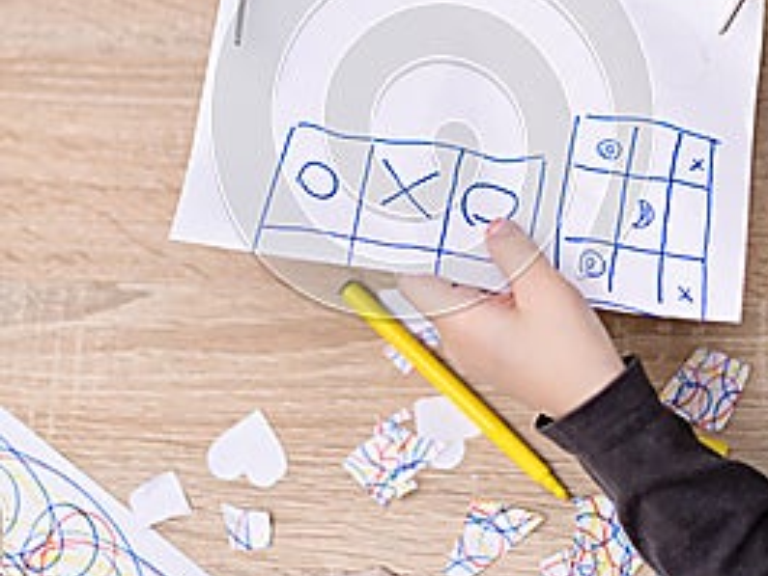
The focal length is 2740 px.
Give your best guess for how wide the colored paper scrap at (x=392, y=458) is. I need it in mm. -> 29
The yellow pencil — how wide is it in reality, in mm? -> 9
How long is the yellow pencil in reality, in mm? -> 119
